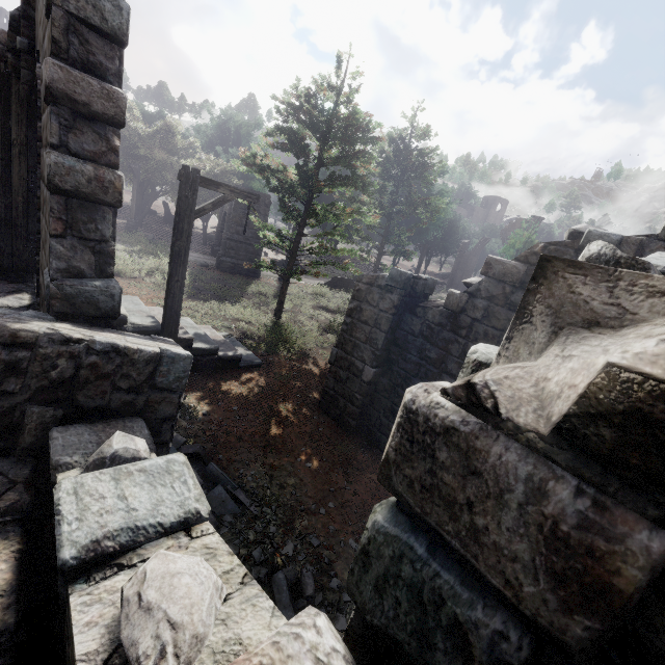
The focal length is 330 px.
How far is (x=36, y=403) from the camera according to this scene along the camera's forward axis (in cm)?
307

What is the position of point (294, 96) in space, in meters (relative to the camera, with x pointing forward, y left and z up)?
(11.69, 1.33, 8.31)

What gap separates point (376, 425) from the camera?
8062mm

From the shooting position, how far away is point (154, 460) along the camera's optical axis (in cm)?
238

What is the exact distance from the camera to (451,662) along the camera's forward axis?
1024mm

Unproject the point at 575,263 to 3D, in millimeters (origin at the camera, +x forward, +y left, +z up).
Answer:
(1159, -846, 241)

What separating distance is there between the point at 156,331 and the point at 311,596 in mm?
6117

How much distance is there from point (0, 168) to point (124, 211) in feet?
106

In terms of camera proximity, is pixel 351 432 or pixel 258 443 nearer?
pixel 258 443

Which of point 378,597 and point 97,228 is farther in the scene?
point 97,228

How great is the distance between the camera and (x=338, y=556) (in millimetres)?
5145

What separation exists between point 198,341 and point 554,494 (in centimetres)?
900

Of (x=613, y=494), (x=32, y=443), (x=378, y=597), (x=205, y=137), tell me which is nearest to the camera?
(x=613, y=494)

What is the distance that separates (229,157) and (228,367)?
93.1 feet

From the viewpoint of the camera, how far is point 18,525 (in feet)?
8.10

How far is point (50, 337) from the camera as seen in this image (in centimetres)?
307

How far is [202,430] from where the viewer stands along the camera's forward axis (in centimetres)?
685

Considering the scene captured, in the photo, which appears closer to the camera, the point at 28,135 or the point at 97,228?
the point at 97,228

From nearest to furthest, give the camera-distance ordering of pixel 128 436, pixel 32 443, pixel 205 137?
1. pixel 128 436
2. pixel 32 443
3. pixel 205 137

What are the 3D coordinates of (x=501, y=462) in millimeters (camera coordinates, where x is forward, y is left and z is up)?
(938, -476, -368)

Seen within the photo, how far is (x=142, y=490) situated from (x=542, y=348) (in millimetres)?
2358

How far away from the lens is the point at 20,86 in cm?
614

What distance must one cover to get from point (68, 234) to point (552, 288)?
5.08 metres
